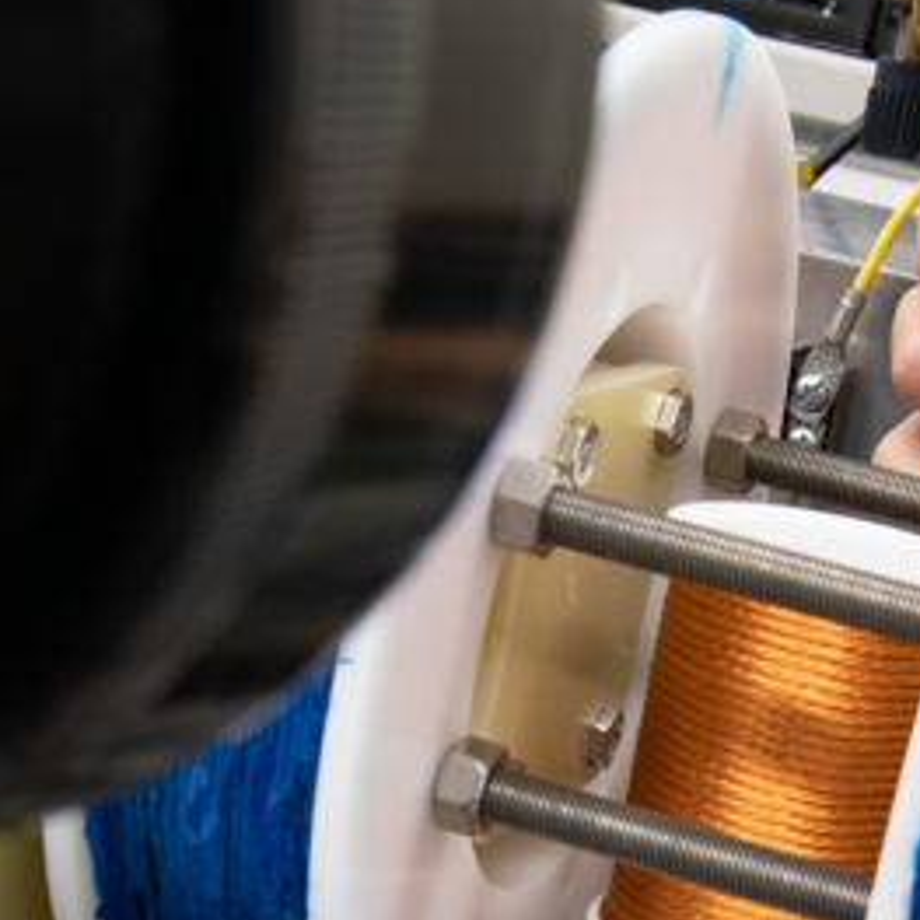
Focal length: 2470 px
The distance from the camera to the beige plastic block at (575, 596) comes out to 38 centimetres.
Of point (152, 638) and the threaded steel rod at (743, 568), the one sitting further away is the threaded steel rod at (743, 568).
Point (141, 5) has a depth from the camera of 20 centimetres.
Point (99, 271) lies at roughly 20 centimetres from the camera.
